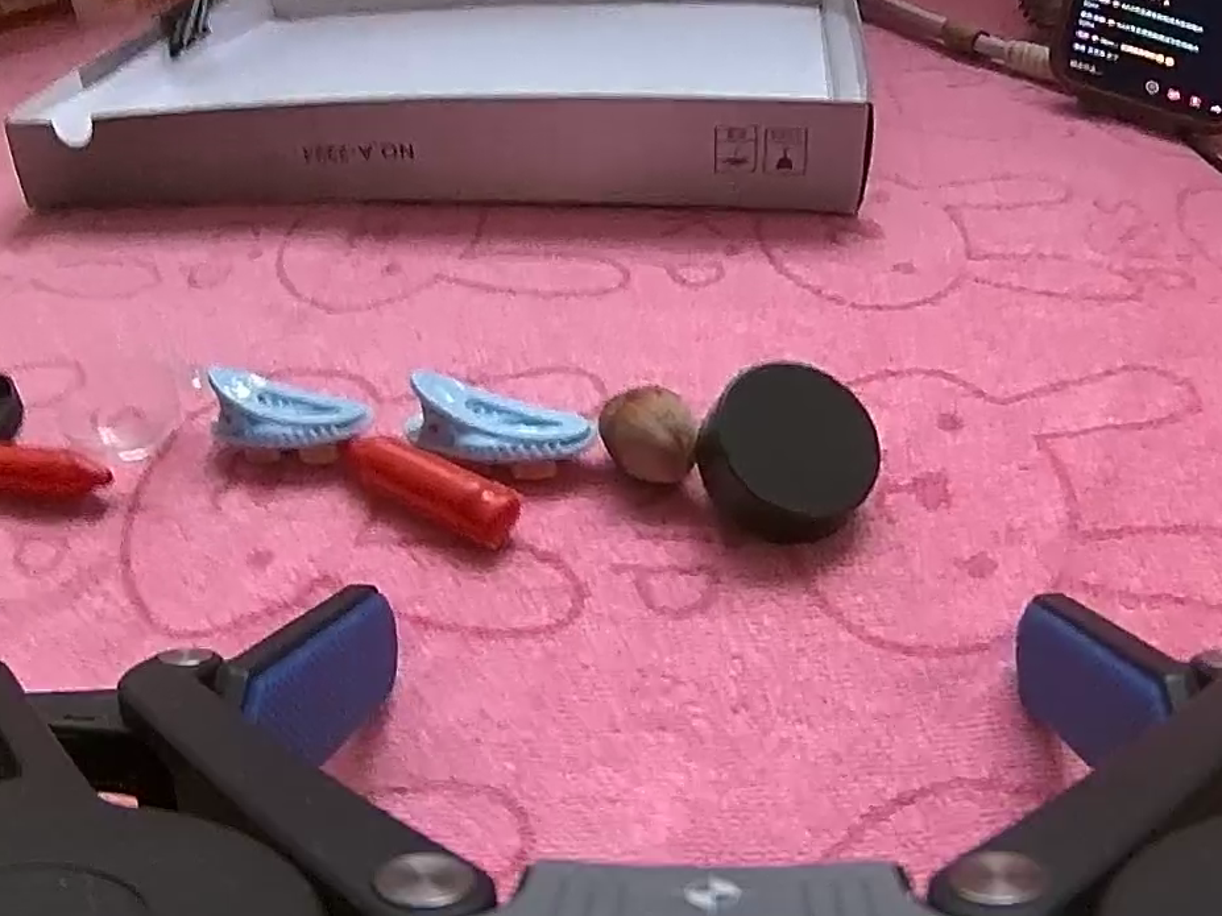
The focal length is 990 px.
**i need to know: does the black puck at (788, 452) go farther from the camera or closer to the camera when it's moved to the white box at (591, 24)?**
Farther.

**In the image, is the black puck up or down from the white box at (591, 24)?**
Down.

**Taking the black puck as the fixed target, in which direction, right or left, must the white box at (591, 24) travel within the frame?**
Right.

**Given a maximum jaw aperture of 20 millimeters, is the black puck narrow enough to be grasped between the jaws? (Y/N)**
N.

